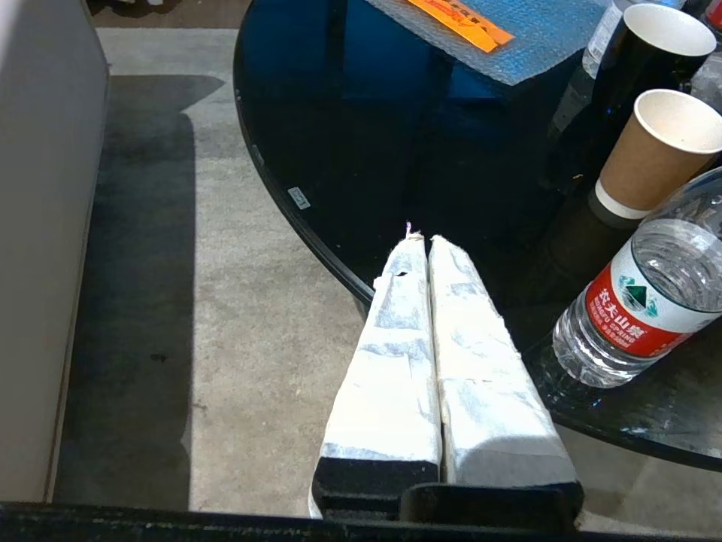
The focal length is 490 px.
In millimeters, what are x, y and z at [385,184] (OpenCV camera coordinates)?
(22, -80, 454)

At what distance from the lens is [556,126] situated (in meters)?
0.529

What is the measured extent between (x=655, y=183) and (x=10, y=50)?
26.33 inches

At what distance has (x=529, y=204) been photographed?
45.9 cm

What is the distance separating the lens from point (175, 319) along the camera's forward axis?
2.739ft

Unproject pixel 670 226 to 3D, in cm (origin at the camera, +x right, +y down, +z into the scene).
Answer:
(16.0, -2.3, 24.6)

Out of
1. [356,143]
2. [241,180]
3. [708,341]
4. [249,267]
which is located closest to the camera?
[708,341]

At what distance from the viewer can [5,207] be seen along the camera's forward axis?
49.7 centimetres

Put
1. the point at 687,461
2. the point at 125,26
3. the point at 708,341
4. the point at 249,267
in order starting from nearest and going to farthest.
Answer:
1. the point at 687,461
2. the point at 708,341
3. the point at 249,267
4. the point at 125,26

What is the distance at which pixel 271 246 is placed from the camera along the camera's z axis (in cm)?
93.6

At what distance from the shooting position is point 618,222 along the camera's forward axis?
0.455m

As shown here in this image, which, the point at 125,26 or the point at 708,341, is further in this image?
the point at 125,26

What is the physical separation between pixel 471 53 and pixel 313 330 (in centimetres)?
49.6

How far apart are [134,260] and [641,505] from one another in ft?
3.047

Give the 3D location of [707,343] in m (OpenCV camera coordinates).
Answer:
(0.282, 0.059, 0.385)

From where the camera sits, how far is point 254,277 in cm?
89.6

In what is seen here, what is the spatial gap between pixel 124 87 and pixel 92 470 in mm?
881

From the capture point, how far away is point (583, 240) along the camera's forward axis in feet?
1.444

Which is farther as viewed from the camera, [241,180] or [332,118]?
[241,180]

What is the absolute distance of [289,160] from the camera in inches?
18.03

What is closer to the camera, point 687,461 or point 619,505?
point 687,461

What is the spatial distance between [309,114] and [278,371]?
44.6 cm

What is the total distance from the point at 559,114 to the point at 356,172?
0.258 m
